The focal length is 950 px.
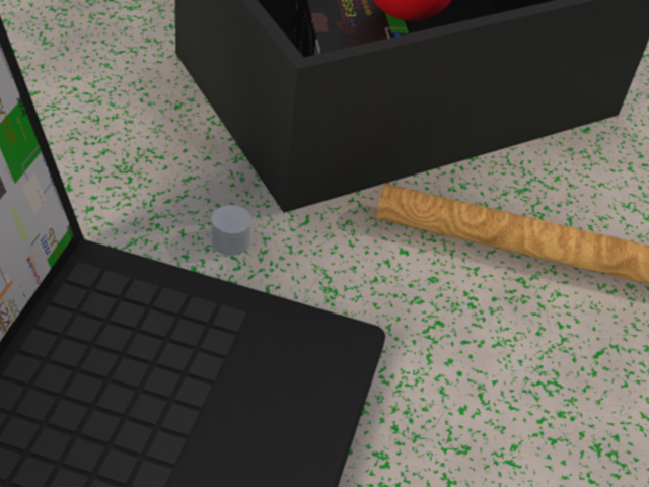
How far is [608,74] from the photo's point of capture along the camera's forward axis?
2.383 feet

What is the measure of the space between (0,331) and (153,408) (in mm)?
98

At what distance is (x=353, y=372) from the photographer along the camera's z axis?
1.810 feet

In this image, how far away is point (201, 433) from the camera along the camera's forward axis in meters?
0.51

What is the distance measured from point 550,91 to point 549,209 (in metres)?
0.09

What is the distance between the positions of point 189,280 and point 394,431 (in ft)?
0.51

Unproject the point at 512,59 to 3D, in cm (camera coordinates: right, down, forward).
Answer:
(12.9, -12.7, 66.0)

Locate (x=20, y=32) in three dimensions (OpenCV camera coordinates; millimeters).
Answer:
(-247, -171, 771)

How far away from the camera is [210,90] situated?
0.72 meters

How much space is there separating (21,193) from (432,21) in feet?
1.42

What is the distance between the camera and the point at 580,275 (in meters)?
0.64

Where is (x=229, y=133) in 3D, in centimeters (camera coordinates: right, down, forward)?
(-7.1, -8.2, 70.9)

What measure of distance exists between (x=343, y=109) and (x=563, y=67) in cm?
18.4

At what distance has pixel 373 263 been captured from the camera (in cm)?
63.1

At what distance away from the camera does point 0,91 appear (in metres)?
0.51

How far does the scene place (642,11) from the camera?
69.3cm

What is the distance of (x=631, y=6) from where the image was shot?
0.68m

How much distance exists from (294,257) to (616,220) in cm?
23.5
